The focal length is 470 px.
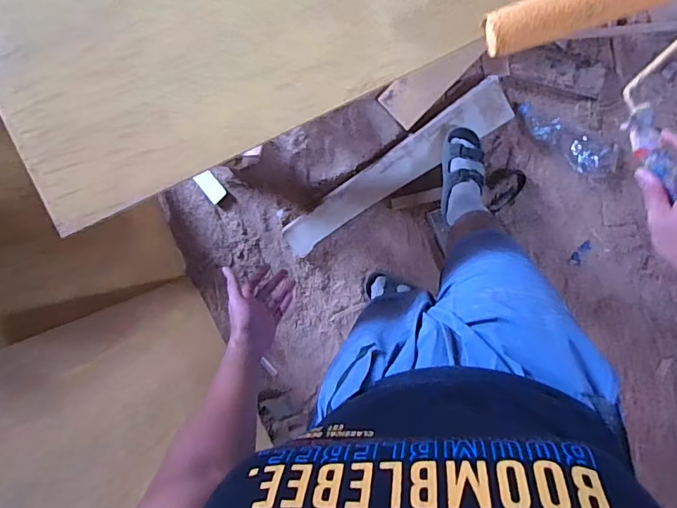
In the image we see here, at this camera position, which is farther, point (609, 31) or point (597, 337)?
point (597, 337)

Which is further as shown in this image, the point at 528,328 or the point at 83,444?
the point at 83,444

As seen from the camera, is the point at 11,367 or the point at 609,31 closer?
the point at 11,367

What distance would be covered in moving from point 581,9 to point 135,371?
1.190 metres

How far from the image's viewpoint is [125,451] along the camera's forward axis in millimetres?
1152

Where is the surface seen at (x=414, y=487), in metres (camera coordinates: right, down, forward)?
(0.041, 0.127, 0.258)

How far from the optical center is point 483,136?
137.9cm

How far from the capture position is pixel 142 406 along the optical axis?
1.193 m

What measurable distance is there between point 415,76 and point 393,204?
14.61 inches

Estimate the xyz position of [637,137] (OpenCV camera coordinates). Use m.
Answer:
(0.346, -0.135, 0.550)

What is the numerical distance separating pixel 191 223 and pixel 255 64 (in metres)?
0.895

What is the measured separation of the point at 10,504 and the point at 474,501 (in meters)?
1.088

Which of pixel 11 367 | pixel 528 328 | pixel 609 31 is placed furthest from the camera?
pixel 609 31

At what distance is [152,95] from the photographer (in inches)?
28.34

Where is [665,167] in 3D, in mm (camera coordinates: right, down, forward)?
(366, -97, 531)

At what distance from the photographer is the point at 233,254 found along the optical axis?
1515mm

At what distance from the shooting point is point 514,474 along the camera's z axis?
0.830ft

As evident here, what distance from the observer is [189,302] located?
1.440 meters

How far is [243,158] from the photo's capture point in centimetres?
118.7

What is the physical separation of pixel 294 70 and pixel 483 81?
840mm

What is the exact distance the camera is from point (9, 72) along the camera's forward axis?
739 mm

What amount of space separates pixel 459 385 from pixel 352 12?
535mm

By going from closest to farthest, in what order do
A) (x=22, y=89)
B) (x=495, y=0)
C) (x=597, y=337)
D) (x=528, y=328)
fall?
(x=528, y=328)
(x=495, y=0)
(x=22, y=89)
(x=597, y=337)
